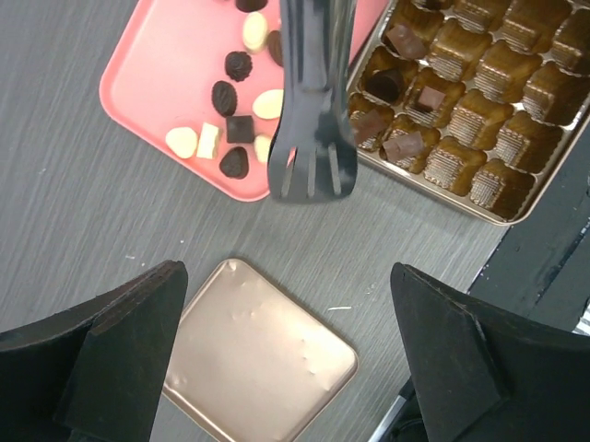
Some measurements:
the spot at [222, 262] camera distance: 0.40 m.
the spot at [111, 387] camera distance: 0.09 m.
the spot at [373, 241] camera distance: 0.37 m.
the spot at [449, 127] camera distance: 0.31 m.
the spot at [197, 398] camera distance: 0.42 m.
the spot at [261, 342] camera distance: 0.40 m.
